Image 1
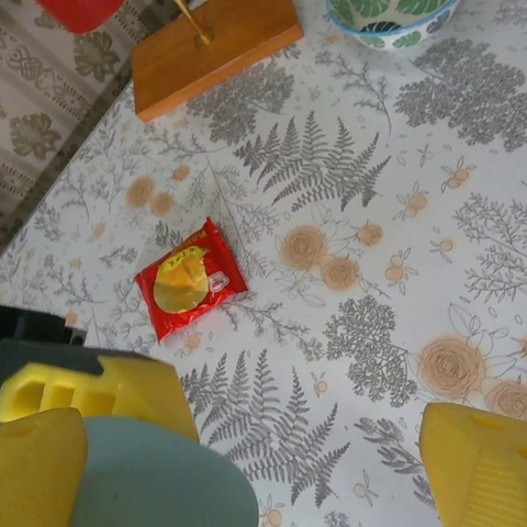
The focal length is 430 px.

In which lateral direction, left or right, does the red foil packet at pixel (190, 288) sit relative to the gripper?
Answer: Left.
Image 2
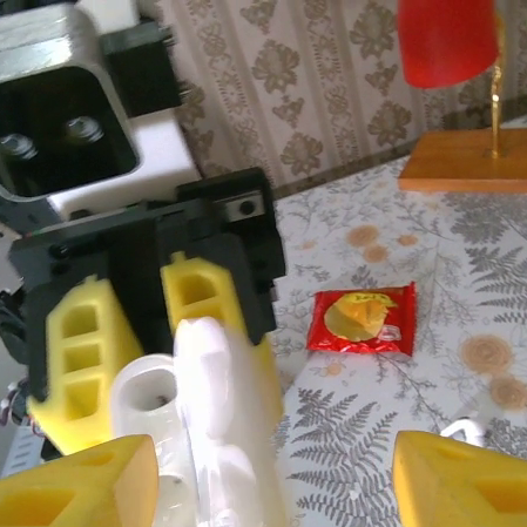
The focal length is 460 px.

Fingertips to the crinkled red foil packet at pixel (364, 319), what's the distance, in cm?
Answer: About 35.2 cm.
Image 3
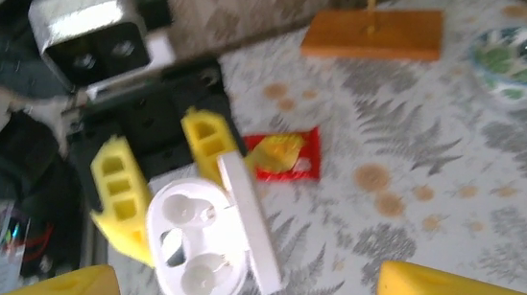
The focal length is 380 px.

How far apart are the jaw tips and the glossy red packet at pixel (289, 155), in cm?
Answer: About 37.5 cm.
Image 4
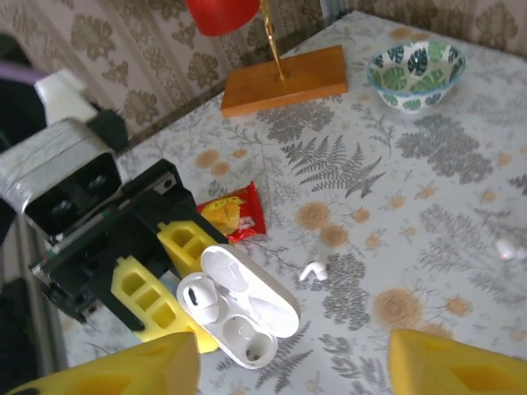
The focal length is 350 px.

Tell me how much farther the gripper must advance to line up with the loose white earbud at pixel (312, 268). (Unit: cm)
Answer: About 23.8 cm.
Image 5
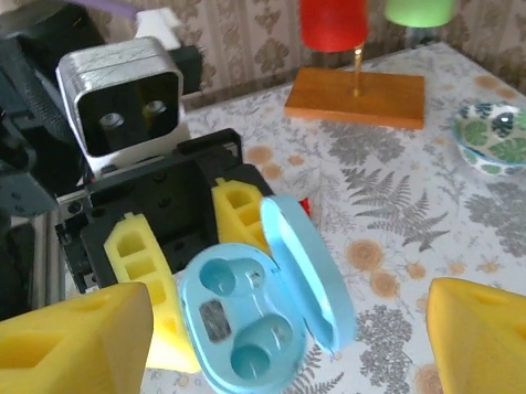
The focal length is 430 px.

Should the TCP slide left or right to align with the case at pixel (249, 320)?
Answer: Left.
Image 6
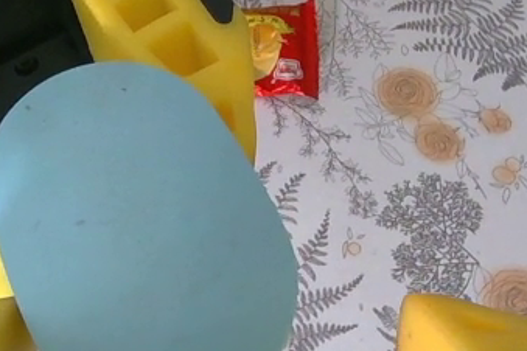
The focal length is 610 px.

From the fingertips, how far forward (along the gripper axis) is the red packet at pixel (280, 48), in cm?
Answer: About 32.6 cm.
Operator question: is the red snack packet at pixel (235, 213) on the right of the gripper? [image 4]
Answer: No.
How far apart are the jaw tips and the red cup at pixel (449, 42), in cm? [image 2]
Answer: About 40.1 cm.
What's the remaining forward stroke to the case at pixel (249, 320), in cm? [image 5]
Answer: About 4.3 cm.
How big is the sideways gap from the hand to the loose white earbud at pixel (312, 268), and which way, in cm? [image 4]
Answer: Right: 2.5 cm.
